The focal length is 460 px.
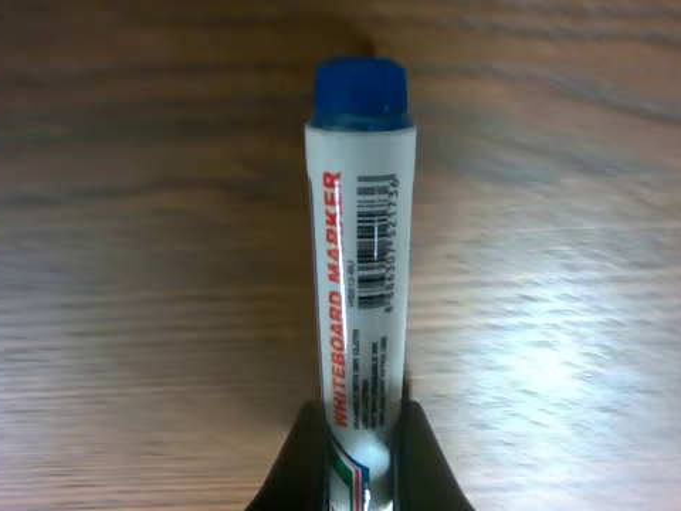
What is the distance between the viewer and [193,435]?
0.336 feet

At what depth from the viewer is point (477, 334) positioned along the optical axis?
9.1cm

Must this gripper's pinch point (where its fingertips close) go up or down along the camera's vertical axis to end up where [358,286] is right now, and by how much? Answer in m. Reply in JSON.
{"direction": "up", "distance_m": 0.030}

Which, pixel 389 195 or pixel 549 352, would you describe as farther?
pixel 549 352

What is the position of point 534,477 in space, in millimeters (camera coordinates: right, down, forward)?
(46, 52, 105)

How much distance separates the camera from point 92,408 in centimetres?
10.0

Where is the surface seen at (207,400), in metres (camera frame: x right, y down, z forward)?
(-0.028, 0.031, 0.099)

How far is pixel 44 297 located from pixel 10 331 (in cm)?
1.1

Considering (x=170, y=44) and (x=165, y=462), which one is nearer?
(x=170, y=44)

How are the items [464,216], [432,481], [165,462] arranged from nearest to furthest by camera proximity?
[432,481]
[464,216]
[165,462]

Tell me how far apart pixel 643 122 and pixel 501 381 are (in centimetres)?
5.6

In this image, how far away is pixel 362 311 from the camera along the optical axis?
0.07m

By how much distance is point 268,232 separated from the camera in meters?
0.08

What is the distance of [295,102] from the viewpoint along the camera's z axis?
7.6cm

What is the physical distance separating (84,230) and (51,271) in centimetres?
1.1

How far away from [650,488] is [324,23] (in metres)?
0.12

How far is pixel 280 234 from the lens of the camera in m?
0.08

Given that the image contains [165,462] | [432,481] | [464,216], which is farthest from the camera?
[165,462]

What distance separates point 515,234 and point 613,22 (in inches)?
1.47

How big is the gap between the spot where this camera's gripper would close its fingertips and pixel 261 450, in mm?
25

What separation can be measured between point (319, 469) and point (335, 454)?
0.057 ft

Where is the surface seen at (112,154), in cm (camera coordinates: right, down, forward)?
(-3.8, -1.7, 7.9)

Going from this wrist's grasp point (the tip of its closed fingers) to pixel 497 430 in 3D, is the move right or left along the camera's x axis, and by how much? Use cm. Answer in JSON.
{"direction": "right", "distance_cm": 3.0}

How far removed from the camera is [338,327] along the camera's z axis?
0.07 m

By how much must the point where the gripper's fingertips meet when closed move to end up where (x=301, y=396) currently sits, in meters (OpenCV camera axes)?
(-0.013, -0.005, 0.003)

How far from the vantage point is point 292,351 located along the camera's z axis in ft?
0.31

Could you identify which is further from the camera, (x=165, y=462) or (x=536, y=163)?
(x=165, y=462)
